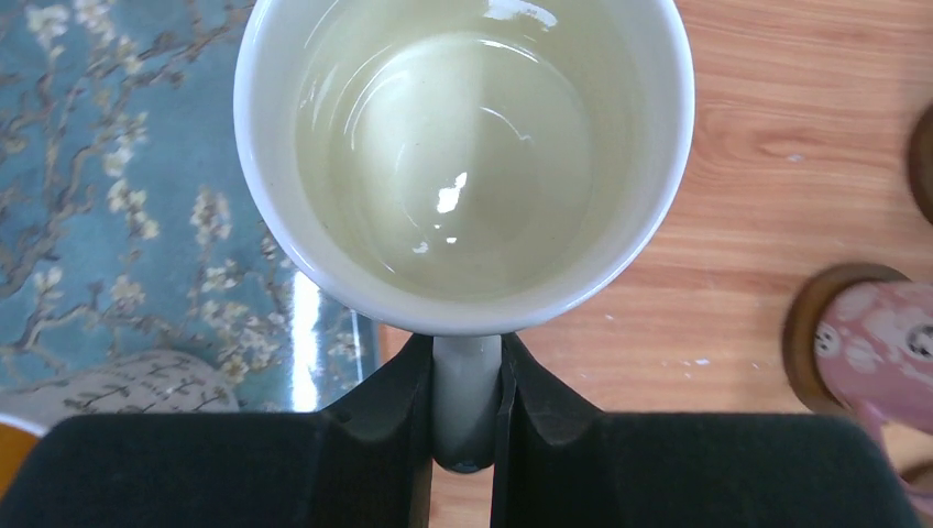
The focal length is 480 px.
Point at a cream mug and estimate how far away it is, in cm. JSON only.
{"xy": [503, 154], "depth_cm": 13.8}
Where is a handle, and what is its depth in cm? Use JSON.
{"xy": [468, 356], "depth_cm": 10.9}
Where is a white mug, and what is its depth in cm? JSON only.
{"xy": [464, 323], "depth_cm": 9.6}
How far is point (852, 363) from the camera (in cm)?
27.7
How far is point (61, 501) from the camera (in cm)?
3.0
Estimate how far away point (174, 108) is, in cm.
26.1
